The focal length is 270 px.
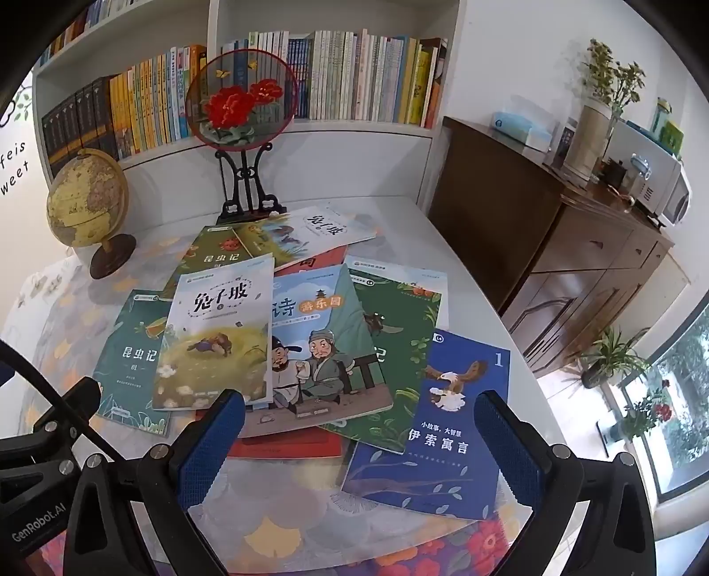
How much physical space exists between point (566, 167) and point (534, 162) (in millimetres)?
212

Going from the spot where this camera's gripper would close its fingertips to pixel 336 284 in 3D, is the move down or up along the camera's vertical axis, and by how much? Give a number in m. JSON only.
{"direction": "up", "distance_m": 0.075}

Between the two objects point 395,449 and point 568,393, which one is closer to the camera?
point 395,449

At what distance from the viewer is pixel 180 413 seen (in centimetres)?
25.5

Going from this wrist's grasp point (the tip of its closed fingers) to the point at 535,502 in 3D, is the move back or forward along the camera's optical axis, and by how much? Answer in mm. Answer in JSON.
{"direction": "back", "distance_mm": 79}

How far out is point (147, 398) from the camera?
253mm

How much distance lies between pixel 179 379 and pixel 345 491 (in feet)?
0.74

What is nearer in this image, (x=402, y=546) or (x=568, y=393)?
(x=402, y=546)

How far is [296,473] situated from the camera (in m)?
0.24

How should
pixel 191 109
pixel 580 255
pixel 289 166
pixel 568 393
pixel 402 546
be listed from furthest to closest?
pixel 568 393 → pixel 289 166 → pixel 580 255 → pixel 191 109 → pixel 402 546

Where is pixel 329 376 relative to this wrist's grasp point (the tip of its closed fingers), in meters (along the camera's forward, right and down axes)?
(0.151, -0.031, 0.029)

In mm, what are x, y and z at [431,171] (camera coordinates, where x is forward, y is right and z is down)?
(607, 185, -361)

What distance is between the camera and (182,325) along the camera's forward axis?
31.7 centimetres

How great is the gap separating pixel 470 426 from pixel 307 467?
181 millimetres

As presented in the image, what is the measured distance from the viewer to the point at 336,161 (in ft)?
1.76

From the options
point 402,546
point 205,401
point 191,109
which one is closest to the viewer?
point 402,546

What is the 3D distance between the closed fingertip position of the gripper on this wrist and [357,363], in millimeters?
161

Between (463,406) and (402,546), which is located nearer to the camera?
(402,546)

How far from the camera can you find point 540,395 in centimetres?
32.5

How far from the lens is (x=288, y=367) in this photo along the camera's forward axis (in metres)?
0.29

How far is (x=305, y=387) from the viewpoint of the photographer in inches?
10.71

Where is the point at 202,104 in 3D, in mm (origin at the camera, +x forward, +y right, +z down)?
(311, -270, -363)

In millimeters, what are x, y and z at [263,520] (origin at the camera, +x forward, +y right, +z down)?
(198, -92, 201)

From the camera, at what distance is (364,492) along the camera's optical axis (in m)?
0.22

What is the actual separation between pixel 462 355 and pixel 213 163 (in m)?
0.59

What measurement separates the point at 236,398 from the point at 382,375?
0.20 m

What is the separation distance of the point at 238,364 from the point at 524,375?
1.269 ft
